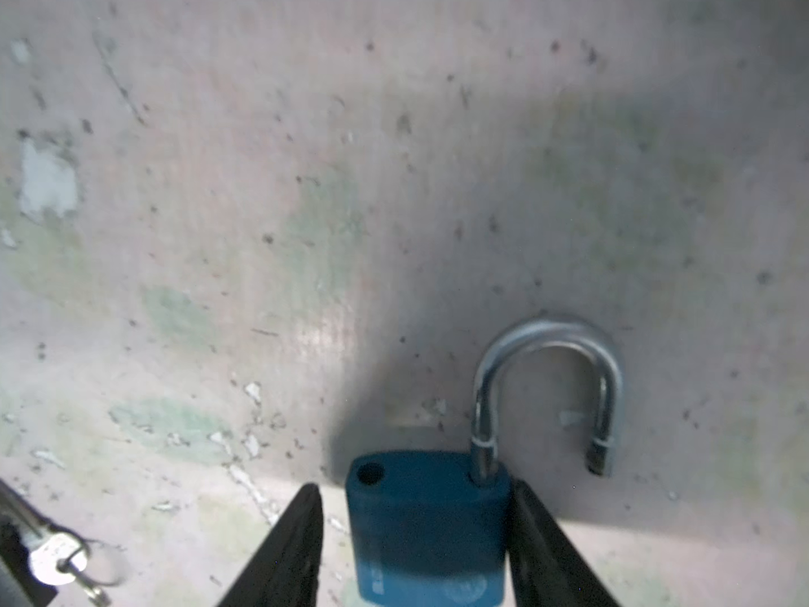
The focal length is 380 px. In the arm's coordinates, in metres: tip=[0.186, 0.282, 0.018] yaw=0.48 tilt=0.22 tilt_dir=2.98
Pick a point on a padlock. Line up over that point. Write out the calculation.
Padlock: at (426, 502)
Where the gripper would land: (404, 502)
Offset right in the image ≈ 0.006 m
Offset up in the image ≈ 0.008 m
Image right, in the arm's axes = (cos(yaw), sin(yaw)) = (cos(0.48), sin(0.48)) = (0.887, 0.462)
Image up, in the arm's axes = (-sin(yaw), cos(yaw)) = (-0.462, 0.887)
Move = offset right × image right + offset up × image up = 0.006 × (0.887, 0.462) + 0.008 × (-0.462, 0.887) = (0.002, 0.010) m
New position = tip + move = (0.186, 0.282) + (0.002, 0.010) = (0.188, 0.292) m
Distance to move = √(0.002² + 0.010²) = 0.010 m
Lined up to begin with (within 0.02 m)? 0.010 < 0.02, so yes
